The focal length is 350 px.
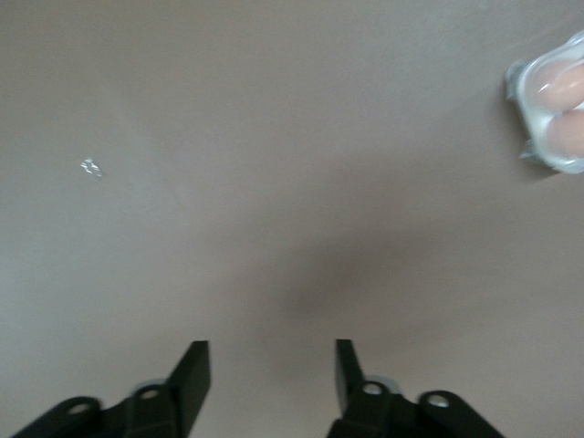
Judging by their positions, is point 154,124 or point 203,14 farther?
point 154,124

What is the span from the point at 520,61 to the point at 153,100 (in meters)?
0.388

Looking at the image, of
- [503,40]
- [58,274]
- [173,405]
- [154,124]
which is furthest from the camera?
[58,274]

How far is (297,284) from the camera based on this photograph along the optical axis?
451mm

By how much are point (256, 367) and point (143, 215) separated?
267 mm

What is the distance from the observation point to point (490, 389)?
1.417ft

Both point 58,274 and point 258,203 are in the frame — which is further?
point 58,274

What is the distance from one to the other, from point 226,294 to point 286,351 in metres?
0.115

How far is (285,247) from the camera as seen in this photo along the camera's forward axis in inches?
17.30

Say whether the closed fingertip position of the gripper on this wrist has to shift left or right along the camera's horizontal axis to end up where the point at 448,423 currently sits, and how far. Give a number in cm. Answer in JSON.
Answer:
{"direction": "right", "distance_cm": 5.2}

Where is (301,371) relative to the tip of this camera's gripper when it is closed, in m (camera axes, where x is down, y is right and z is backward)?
(0.146, 0.020, -0.330)

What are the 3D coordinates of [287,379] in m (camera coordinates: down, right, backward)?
(0.223, -0.010, -0.504)

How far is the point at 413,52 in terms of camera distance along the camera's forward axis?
1.113ft

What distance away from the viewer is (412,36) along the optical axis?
13.18 inches

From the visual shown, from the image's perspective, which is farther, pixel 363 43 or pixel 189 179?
pixel 189 179

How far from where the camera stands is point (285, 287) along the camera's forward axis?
45.8cm

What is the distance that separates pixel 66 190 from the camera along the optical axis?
0.494 meters

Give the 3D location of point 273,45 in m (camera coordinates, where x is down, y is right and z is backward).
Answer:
(-0.186, -0.023, -0.368)

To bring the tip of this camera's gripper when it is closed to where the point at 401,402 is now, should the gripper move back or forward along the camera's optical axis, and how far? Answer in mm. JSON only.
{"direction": "back", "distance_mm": 51}

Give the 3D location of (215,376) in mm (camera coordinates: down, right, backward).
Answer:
(234, -120, -536)

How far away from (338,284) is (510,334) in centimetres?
20.5

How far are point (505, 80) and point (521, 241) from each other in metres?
0.163

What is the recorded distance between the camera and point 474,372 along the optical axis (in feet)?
1.411

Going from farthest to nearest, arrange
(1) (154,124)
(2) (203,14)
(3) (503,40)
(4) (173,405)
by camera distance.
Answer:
1. (1) (154,124)
2. (2) (203,14)
3. (3) (503,40)
4. (4) (173,405)

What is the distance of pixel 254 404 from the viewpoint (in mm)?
536

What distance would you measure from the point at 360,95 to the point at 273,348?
0.347 metres

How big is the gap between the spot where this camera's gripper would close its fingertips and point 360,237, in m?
0.265
